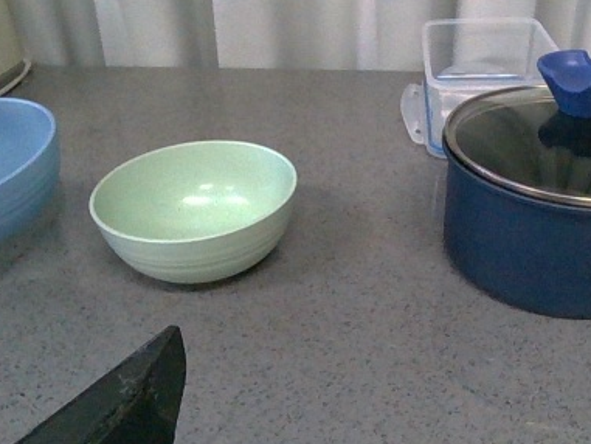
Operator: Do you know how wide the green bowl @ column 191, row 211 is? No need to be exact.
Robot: roughly 12 cm
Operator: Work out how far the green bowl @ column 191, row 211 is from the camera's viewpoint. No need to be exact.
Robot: roughly 47 cm
